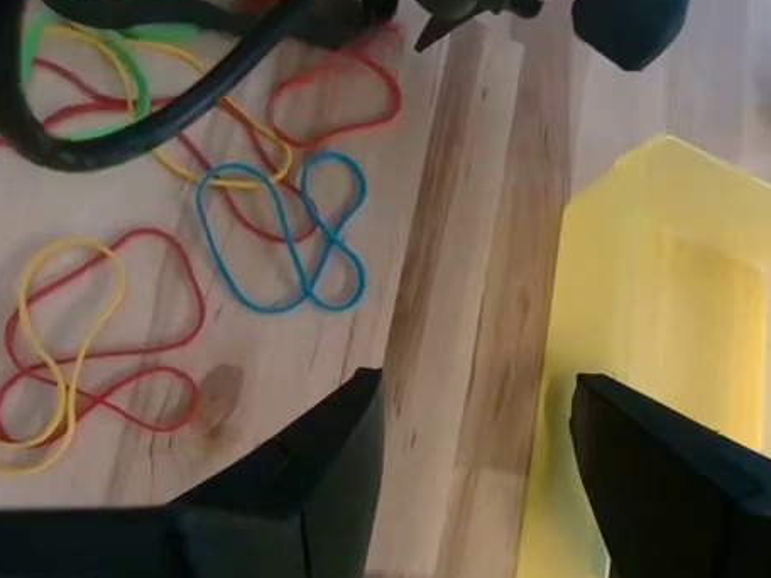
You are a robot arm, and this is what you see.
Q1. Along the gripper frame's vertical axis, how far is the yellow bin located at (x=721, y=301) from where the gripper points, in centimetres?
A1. down 6.9

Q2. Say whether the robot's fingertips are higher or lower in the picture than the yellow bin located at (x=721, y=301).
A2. lower

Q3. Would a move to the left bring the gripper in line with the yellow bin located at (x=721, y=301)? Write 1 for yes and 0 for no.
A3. 0

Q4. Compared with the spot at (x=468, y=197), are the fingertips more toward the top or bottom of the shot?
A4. bottom

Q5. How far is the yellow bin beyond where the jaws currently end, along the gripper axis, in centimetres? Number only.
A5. 22.2

